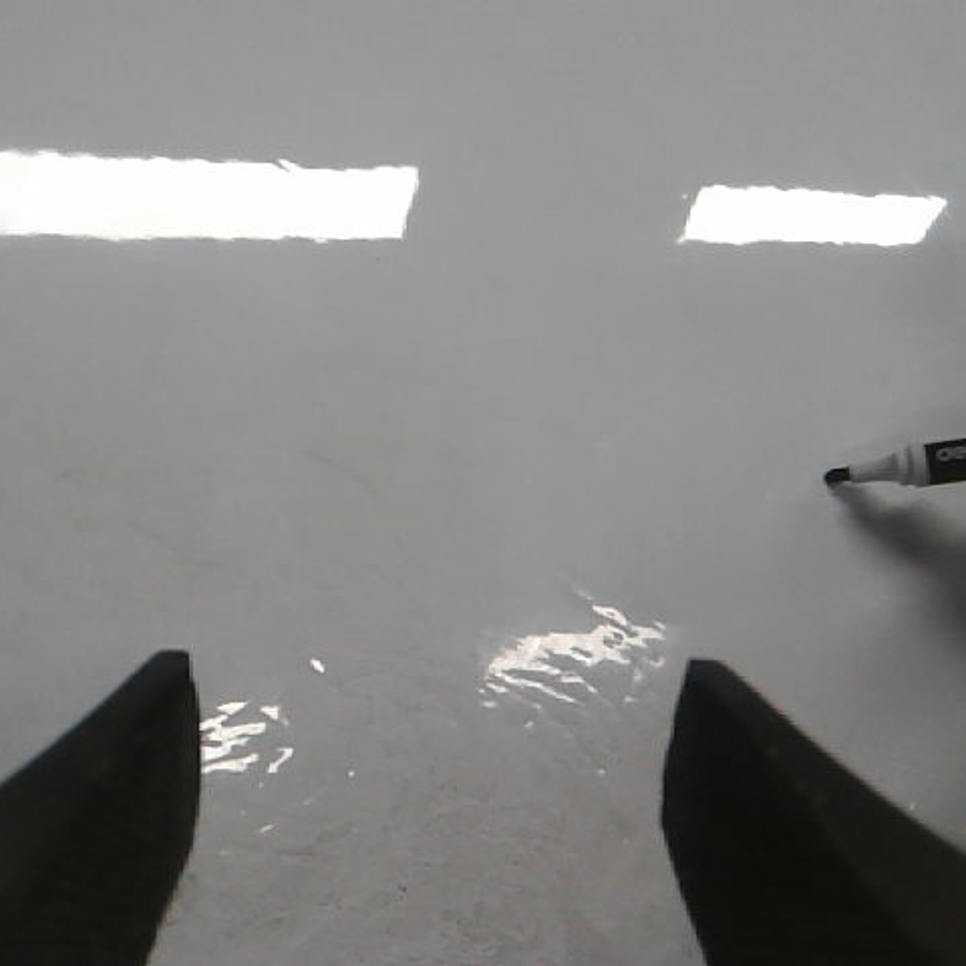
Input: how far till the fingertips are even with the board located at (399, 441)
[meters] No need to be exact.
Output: 0.14
